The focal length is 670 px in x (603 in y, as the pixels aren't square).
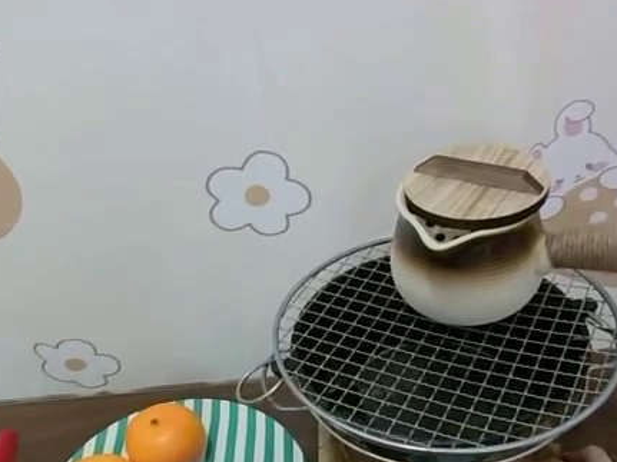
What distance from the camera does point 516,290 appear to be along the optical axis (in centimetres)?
47.7

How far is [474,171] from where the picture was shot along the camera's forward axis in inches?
18.30

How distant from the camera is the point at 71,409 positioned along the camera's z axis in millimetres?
675

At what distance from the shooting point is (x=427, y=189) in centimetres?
47.3

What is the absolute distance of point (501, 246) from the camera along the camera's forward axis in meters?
0.468

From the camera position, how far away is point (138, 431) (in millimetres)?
596

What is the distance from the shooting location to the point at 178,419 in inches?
23.88

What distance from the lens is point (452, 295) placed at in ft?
1.551
